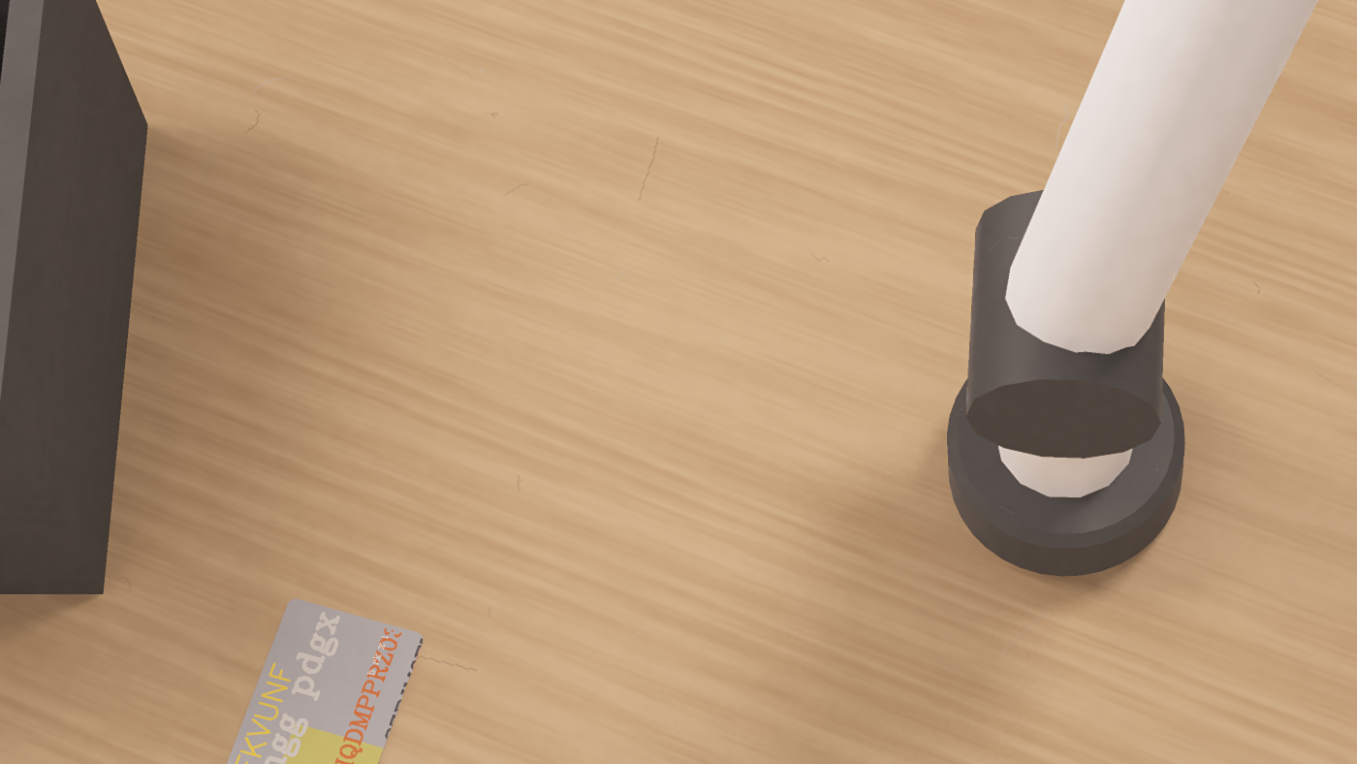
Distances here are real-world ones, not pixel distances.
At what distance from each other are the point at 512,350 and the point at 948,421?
170 mm

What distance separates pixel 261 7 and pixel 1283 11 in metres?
0.590

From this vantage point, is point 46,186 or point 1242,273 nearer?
point 46,186

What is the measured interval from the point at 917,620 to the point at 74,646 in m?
0.316

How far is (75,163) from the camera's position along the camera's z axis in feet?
4.919

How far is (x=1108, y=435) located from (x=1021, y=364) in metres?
0.051

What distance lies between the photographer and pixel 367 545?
154.1 cm

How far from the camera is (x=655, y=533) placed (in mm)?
1533

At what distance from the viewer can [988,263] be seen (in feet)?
4.616

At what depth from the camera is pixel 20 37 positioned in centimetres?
144.7

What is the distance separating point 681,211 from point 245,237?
0.171m

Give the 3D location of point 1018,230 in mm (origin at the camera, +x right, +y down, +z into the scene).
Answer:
(116, -52, 1400)

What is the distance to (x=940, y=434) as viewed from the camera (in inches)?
60.65

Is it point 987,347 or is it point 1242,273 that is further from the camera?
point 1242,273

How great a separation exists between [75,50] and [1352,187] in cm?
48.7

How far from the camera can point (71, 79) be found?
4.902 ft

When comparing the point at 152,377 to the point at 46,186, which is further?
the point at 152,377

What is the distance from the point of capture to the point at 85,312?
4.970ft

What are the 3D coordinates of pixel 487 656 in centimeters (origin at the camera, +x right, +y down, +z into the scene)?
(-7.1, 10.2, 151.8)

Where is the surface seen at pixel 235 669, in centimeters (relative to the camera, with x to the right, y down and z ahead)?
(-16.5, 10.7, 152.4)

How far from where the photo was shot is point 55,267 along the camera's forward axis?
146.9 cm
